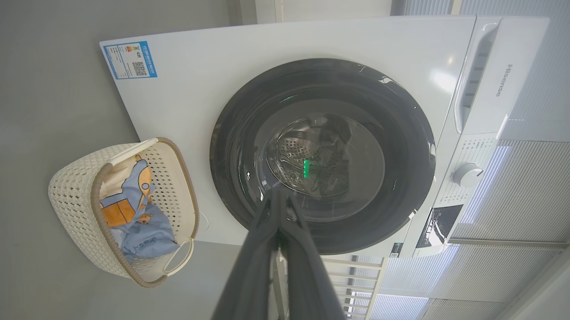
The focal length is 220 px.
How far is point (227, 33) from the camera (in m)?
0.390
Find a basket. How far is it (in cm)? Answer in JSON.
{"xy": [76, 181], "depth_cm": 34.8}
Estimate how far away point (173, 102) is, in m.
0.475
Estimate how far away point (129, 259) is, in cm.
46.1
